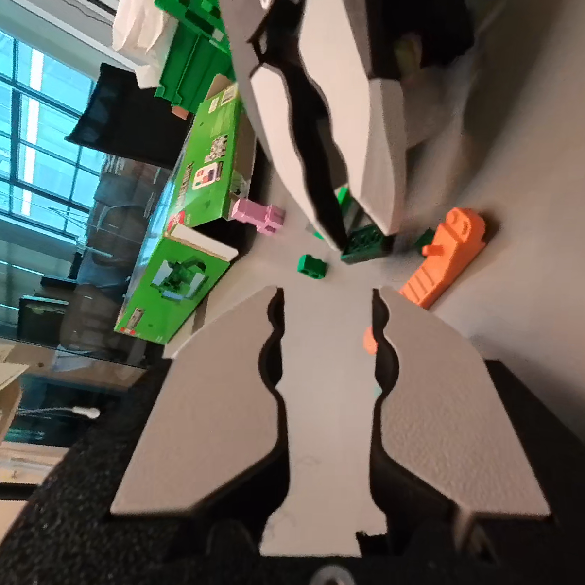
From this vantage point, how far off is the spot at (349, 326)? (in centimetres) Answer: 20.5 centimetres.
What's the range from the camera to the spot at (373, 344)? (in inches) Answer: 6.8 inches.
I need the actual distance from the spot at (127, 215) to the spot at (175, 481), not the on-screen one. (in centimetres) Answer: 406.4 centimetres.
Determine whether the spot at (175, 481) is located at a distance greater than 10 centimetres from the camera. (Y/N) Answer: N.
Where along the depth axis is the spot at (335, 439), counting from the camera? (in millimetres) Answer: 183 millimetres.
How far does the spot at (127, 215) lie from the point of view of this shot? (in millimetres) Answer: 3791 millimetres.
